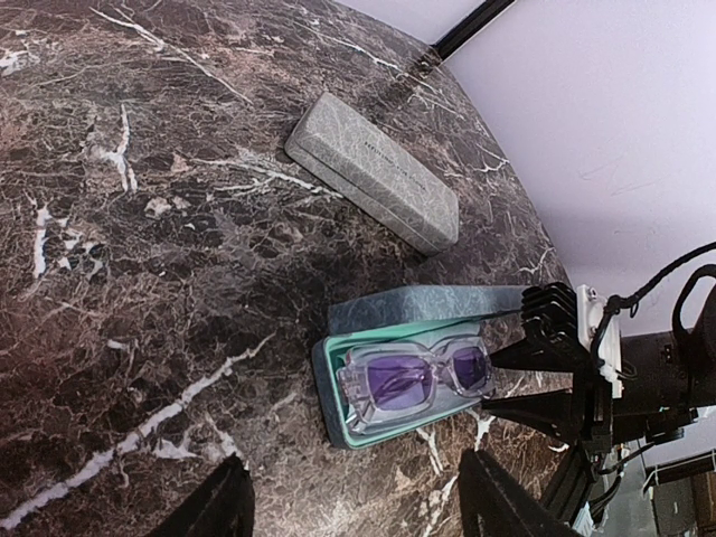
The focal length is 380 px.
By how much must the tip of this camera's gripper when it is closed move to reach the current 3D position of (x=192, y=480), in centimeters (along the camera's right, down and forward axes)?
(-7.5, 4.4, 5.7)

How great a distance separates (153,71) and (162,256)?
6.02 inches

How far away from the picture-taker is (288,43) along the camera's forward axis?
356mm

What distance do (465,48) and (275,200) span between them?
71.6 centimetres

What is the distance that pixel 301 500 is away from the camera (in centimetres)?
17.7

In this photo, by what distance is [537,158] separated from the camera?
659mm

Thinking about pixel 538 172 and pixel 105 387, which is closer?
pixel 105 387

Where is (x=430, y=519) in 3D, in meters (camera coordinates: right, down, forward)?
(0.055, 0.169, 0.218)

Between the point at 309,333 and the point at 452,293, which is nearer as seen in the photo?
the point at 452,293

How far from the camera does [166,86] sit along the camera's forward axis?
0.23 metres

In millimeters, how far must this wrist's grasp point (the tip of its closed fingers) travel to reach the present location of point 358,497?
130

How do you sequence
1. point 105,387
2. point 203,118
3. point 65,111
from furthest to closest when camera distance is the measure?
point 203,118 → point 65,111 → point 105,387

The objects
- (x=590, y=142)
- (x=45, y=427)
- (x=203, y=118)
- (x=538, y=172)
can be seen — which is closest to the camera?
(x=45, y=427)

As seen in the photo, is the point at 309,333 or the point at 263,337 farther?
the point at 309,333

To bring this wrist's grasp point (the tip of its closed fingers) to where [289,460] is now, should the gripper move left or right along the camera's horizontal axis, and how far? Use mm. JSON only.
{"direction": "left", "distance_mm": 34}

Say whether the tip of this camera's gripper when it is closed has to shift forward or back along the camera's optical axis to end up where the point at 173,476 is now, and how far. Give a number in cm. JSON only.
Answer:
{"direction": "forward", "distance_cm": 5.3}

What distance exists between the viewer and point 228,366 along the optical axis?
0.615 ft

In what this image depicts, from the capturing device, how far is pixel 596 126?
1.850 feet

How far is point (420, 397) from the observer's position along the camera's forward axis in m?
0.22

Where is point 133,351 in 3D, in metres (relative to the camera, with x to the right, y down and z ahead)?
(-0.102, 0.039, 0.160)

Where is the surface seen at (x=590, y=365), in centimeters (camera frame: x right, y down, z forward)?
(15.8, 6.2, 21.2)

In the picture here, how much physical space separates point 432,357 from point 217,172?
0.18m

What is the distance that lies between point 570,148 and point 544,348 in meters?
0.58

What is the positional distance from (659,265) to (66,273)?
76.5 cm

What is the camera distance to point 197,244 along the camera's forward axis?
0.20m

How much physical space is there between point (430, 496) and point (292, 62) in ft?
1.30

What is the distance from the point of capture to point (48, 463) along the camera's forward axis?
0.370 ft
